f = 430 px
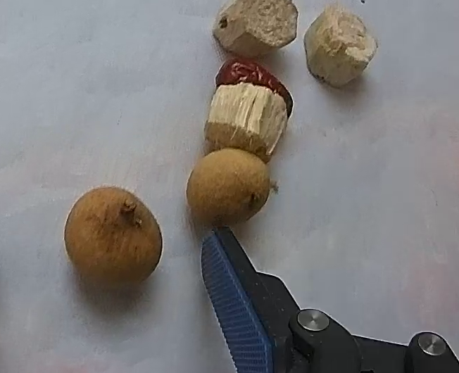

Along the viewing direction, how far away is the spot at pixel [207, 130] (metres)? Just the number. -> 0.138
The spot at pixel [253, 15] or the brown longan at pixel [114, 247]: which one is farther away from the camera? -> spot at pixel [253, 15]
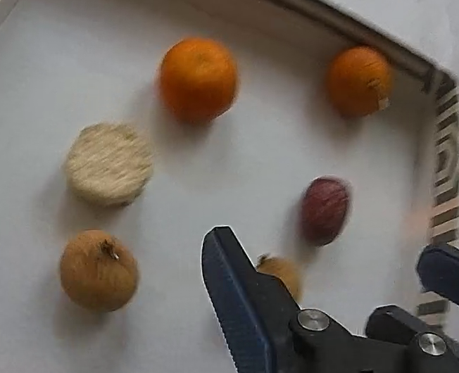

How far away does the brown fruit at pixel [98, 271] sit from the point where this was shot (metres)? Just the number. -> 0.133
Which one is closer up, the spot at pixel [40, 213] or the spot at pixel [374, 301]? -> spot at pixel [40, 213]
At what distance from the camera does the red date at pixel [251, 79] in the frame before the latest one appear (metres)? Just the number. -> 0.142
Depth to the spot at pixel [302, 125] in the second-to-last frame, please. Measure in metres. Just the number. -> 0.164
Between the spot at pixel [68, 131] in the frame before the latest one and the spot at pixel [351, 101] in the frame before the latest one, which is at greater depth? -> spot at pixel [351, 101] in the frame before the latest one
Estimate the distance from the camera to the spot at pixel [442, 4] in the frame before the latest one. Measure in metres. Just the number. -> 0.228
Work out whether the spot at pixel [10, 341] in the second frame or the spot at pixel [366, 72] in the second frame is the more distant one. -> spot at pixel [366, 72] in the second frame
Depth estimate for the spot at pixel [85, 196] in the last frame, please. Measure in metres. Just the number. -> 0.150
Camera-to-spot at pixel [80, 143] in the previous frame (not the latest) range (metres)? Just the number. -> 0.133
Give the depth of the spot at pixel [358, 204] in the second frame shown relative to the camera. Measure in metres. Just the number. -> 0.200
